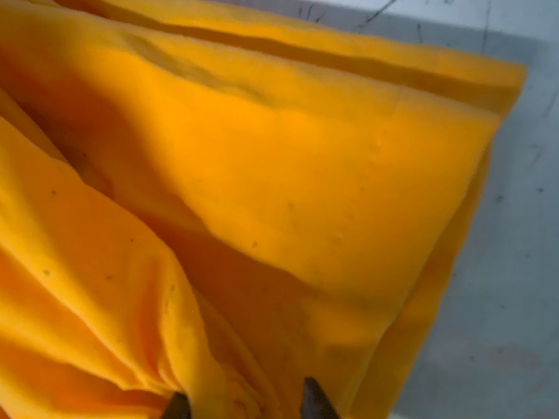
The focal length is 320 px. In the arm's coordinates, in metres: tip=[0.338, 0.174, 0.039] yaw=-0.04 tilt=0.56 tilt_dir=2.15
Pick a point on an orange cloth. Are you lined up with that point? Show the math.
Orange cloth: at (134, 196)
Going straight down, the gripper lands at: (238, 392)
Offset right in the image ~ -0.041 m
Offset up in the image ~ 0.054 m
Image right, in the arm's axes = (cos(yaw), sin(yaw)) = (cos(-0.04), sin(-0.04)) = (0.999, -0.040)
Image up, in the arm's axes = (-sin(yaw), cos(yaw)) = (0.040, 0.999)
Move = offset right * image right + offset up * image up = -0.041 * (0.999, -0.040) + 0.054 * (0.040, 0.999) = (-0.039, 0.056) m
Target = tip + move = (0.338, 0.174) + (-0.039, 0.056) = (0.299, 0.230) m
Length of the move = sqrt((-0.039)**2 + 0.056**2) = 0.068 m
Lined up (within 0.02 m)? 0.068 >= 0.02, so no
